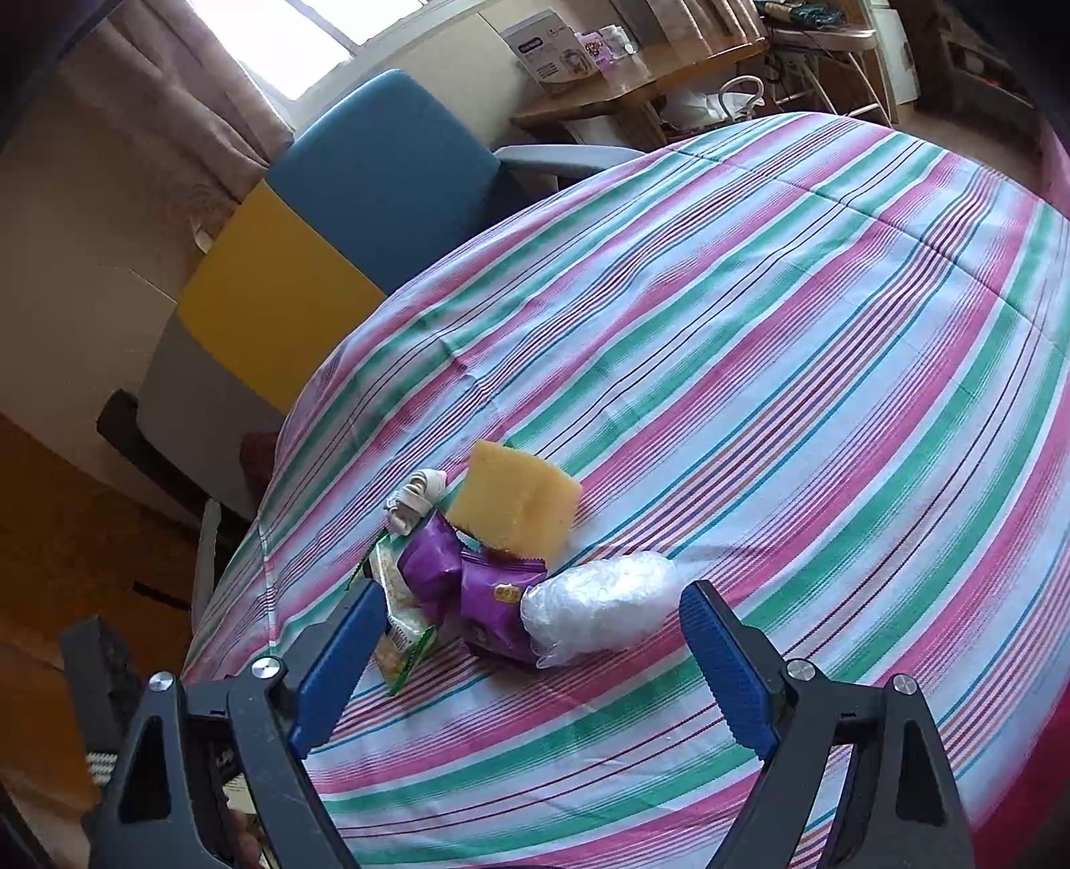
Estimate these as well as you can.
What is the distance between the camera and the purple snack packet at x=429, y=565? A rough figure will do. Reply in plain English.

Depth: 23 centimetres.

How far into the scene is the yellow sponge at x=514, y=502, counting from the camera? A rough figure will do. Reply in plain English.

It's roughly 21 centimetres from the lens.

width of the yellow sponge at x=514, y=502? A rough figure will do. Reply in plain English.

About 7 centimetres, judging by the image.

